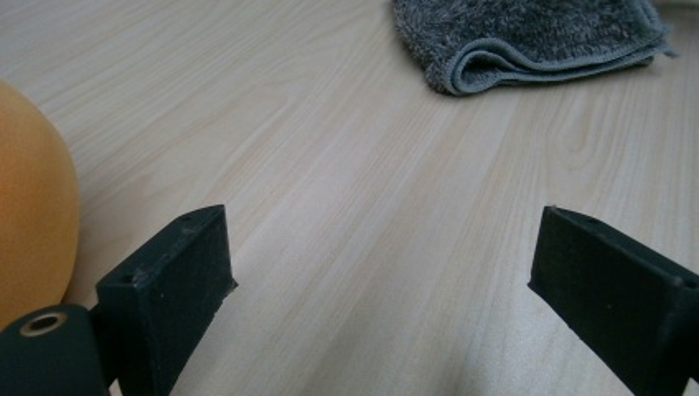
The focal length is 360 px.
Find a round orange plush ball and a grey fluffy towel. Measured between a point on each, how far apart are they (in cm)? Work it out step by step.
Round orange plush ball: at (40, 202), depth ~ 11.3 cm
Grey fluffy towel: at (483, 43), depth ~ 19.9 cm
Offset across the image ~ 19.6 cm
Depth offset = 19.9 - 11.3 = 8.6 cm
Straight-line distance = sqrt(offset across the image**2 + depth offset**2) = sqrt(19.6**2 + 8.6**2) = 21.4 cm
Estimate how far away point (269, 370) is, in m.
0.126
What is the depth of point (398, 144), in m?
0.192
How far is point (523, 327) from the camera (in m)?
0.131
